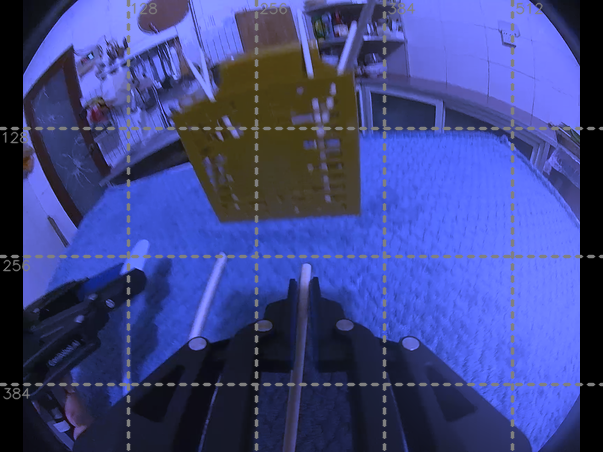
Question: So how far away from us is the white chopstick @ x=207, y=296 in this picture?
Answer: It's roughly 6.1 inches from the lens.

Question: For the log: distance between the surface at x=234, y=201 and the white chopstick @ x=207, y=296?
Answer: Around 3.7 inches, point to point.

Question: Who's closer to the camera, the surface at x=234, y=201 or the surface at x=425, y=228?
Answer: The surface at x=425, y=228 is nearer.

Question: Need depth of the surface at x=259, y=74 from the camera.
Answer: Estimated at 7.0 inches.

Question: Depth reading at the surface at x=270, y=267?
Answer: That's 6.8 inches.

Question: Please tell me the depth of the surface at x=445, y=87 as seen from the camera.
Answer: Roughly 30.9 inches.

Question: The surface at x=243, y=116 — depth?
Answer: 5.6 inches.

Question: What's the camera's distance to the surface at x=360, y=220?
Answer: 7.6 inches.

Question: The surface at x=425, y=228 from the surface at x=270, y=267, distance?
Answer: About 5.6 inches apart.

